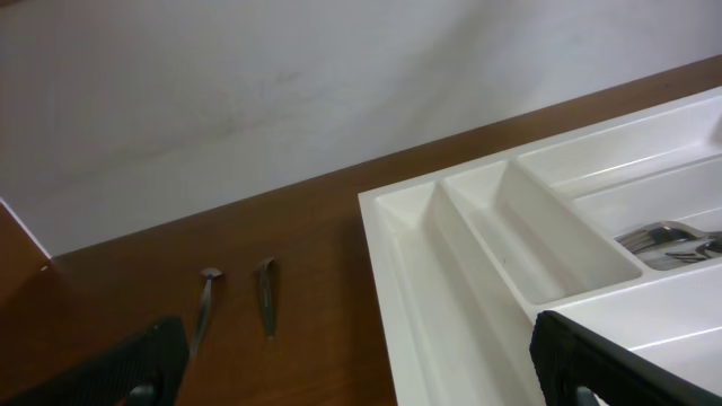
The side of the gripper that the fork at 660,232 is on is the right.
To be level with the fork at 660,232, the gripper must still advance 20cm.
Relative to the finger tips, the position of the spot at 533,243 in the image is higher.
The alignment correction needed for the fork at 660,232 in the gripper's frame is 26cm to the right and 9cm down.
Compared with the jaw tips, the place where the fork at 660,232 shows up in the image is higher.
